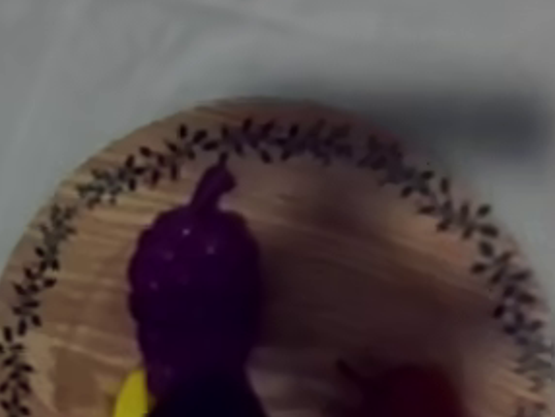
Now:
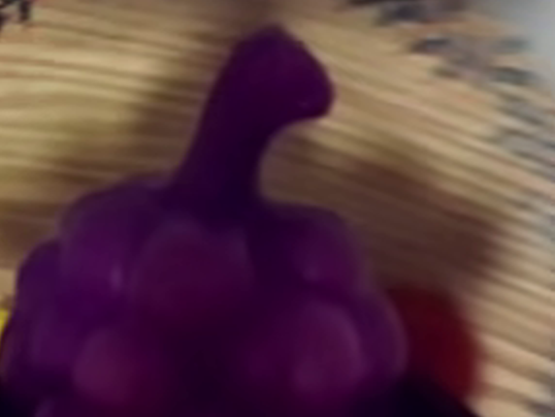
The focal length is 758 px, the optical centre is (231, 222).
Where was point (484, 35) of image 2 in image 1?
[466, 203]
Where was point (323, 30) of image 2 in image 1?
[367, 197]
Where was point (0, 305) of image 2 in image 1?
[139, 366]
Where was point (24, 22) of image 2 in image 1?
[173, 179]
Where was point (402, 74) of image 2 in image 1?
[413, 227]
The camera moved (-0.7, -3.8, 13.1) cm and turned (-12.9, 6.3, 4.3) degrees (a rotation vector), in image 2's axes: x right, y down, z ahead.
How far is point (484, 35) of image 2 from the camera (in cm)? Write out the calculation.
In image 1: (466, 203)
Lens distortion: too large to triangulate
Estimated depth ≈ 22.0 cm
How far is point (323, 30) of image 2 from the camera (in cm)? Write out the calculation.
In image 1: (367, 197)
Lens distortion: too large to triangulate
Estimated depth ≈ 23.0 cm
